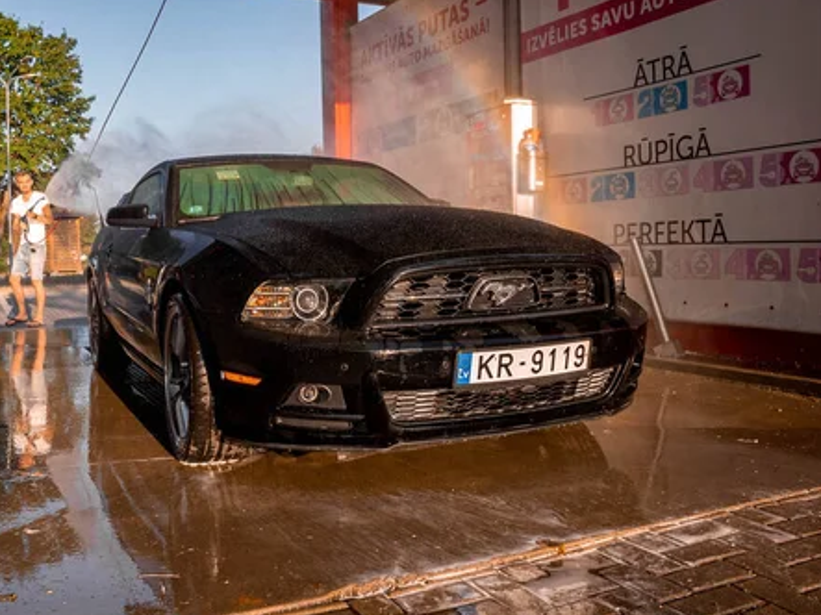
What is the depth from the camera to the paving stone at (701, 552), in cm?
249.2
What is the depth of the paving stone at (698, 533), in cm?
266.0
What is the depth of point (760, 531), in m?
2.648
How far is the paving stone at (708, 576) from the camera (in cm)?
232.8
